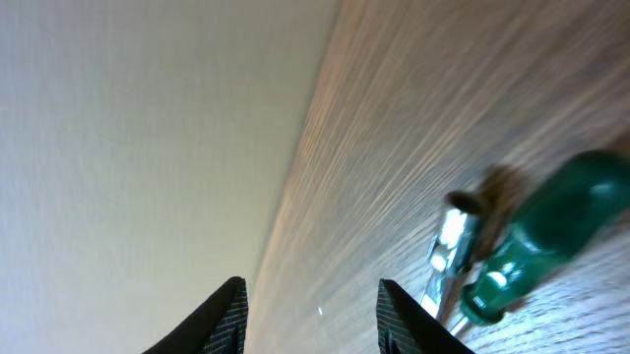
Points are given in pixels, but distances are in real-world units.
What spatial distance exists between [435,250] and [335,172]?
0.327 feet

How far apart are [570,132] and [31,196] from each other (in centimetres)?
26.9

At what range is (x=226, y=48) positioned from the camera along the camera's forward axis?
6.97 inches

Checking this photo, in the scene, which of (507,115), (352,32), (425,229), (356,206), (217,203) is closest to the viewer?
(507,115)

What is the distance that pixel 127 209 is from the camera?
0.237 m

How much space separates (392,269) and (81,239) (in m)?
0.228

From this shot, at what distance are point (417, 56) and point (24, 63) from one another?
0.175 meters

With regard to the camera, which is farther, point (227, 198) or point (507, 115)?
point (227, 198)

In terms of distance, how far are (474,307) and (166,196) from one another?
0.707ft

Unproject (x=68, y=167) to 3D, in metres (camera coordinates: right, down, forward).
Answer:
(-0.146, -0.005, 0.190)

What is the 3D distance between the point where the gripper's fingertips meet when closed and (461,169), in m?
0.079

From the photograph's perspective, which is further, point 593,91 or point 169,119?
point 169,119

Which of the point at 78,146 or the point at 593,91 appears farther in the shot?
the point at 78,146

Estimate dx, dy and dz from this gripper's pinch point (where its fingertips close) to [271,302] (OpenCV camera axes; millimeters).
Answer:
(-49, 119, 292)

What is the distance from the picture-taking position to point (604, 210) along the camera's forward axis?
8.0 cm

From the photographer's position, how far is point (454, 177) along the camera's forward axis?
0.133m

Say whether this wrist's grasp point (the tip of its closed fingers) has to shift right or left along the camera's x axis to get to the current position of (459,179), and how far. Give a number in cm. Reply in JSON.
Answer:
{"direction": "right", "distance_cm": 6.0}

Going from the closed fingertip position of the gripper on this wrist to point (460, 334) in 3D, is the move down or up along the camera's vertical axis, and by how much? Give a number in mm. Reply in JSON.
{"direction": "down", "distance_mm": 36}

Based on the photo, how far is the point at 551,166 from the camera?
0.328 ft

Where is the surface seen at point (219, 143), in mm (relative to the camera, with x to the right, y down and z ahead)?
(-66, -23, 227)

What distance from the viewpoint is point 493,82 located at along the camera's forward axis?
11.2 cm

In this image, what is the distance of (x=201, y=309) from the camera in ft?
0.235

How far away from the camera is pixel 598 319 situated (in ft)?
0.311

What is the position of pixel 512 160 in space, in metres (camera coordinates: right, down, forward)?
(0.070, -0.005, 0.110)

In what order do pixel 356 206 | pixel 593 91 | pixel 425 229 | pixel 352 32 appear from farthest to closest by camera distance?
pixel 356 206 > pixel 352 32 > pixel 425 229 > pixel 593 91

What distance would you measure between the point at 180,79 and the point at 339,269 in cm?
16.2

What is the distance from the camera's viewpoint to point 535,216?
90mm
